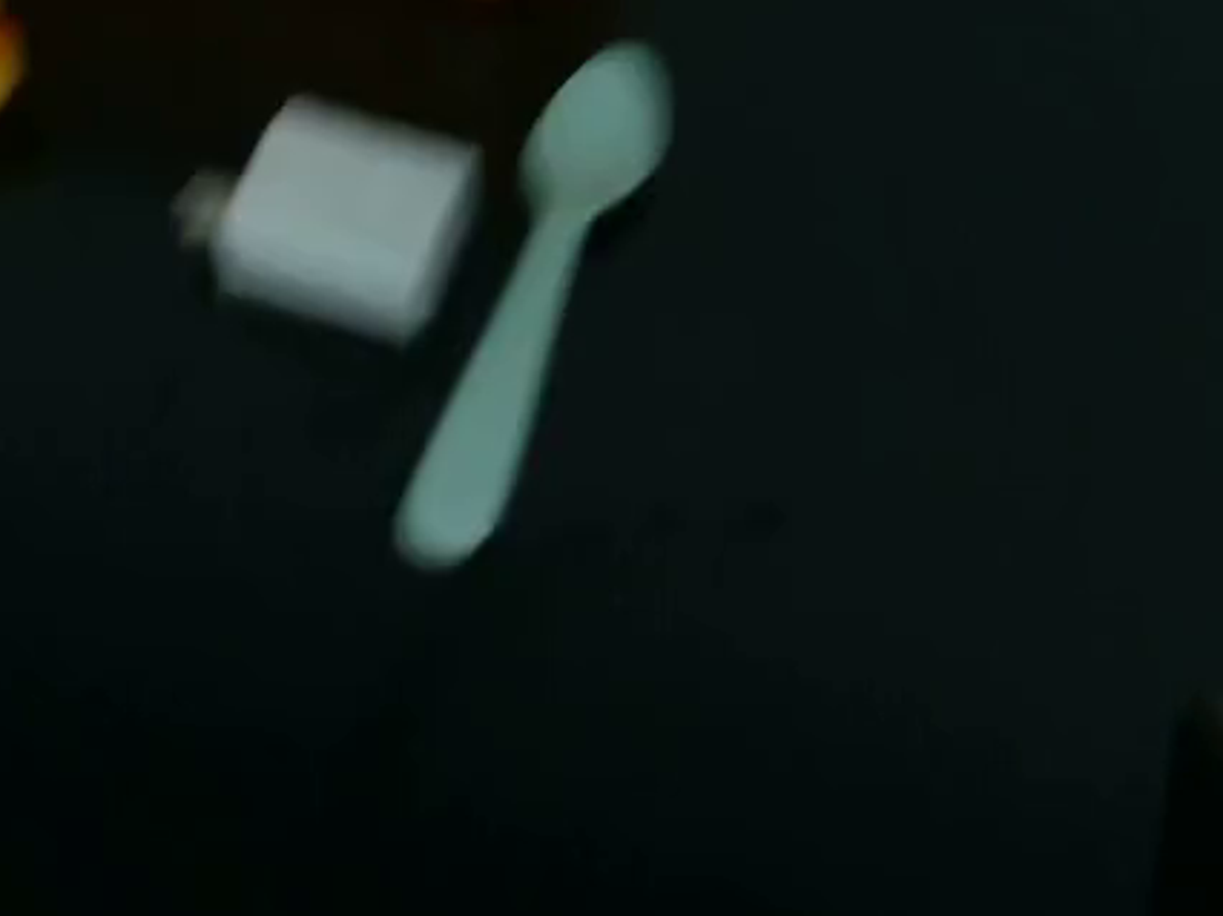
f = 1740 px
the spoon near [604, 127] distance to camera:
49.2 cm
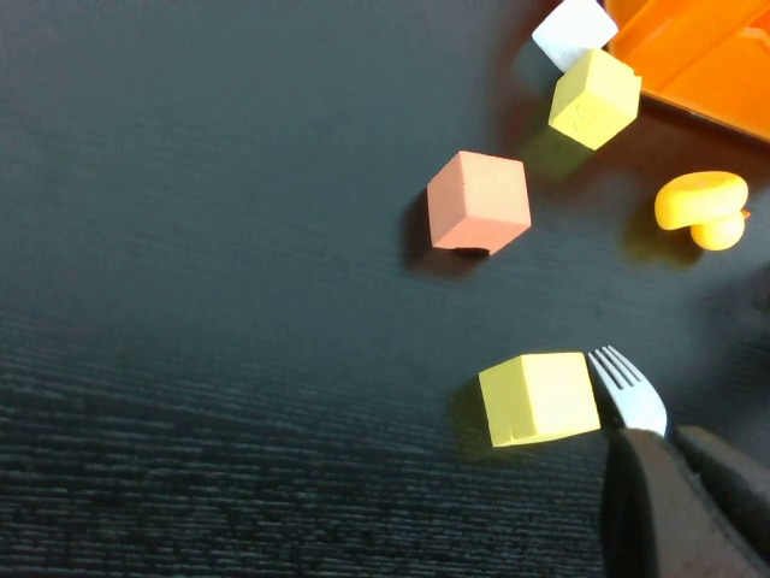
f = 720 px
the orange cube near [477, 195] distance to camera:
34.6 cm
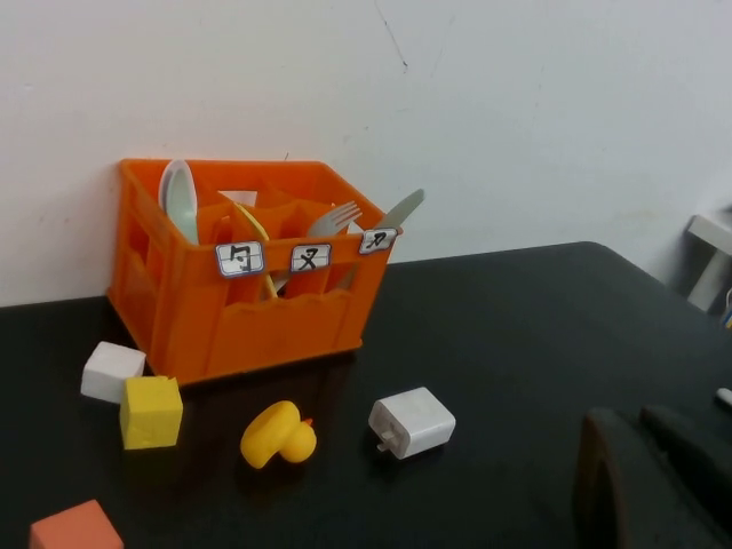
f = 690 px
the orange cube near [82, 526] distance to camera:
38.2 cm
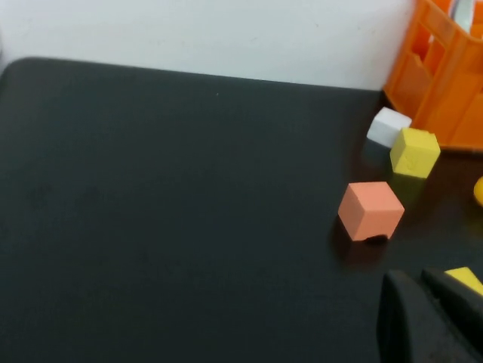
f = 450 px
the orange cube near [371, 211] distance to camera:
37.3 cm
